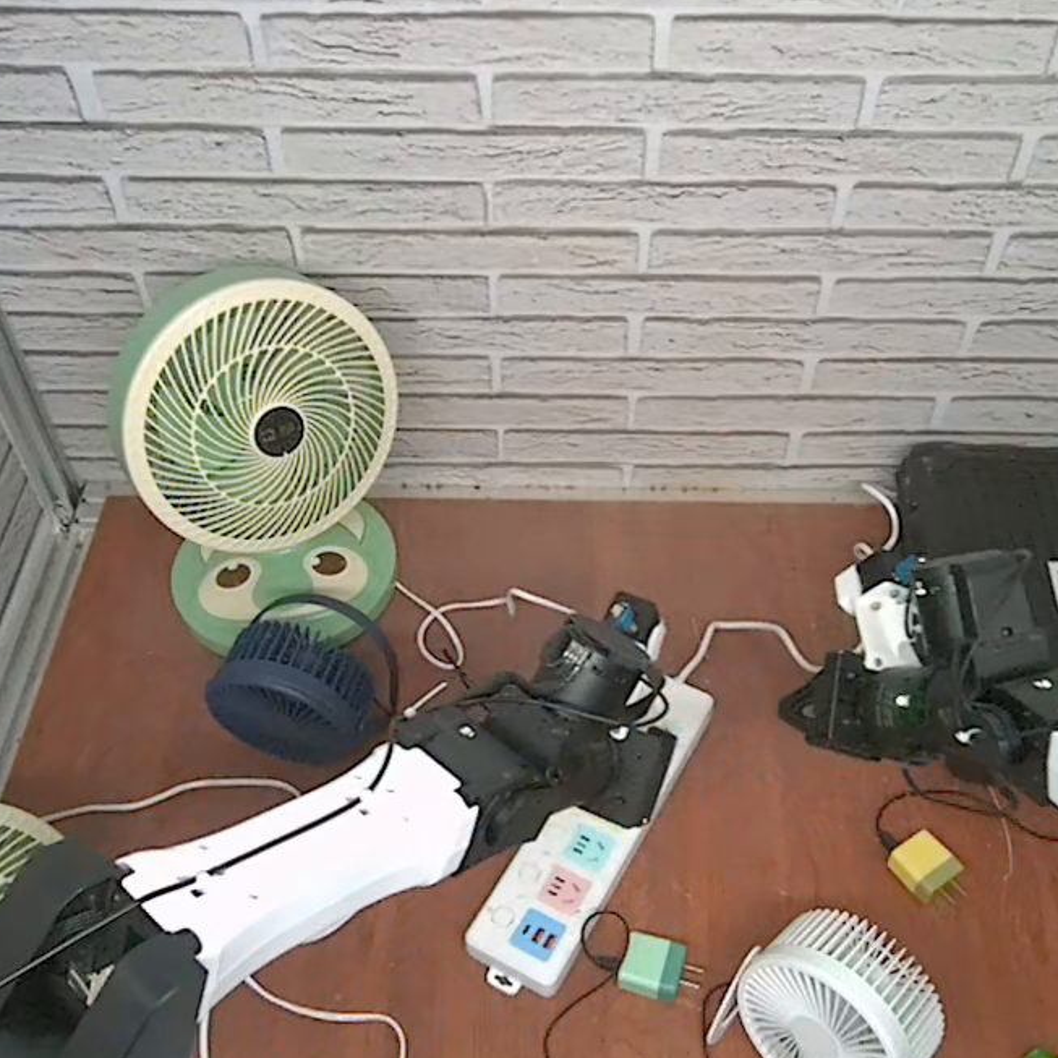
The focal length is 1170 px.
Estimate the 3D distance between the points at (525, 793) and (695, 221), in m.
0.60
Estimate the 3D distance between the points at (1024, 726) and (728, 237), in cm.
56.2
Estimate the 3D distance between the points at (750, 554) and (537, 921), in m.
0.46
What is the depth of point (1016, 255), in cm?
104.8
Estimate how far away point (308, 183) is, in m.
0.99
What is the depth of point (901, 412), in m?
1.19
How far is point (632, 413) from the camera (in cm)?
118.6
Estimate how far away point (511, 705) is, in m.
0.68
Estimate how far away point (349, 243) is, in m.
1.04
